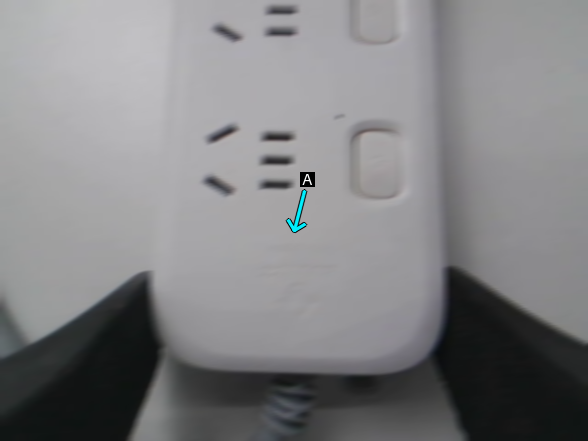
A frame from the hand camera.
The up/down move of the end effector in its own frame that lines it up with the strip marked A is 28 millimetres up.
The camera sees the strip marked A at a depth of 107 millimetres.
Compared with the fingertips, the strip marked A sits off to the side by 1 millimetre to the left.
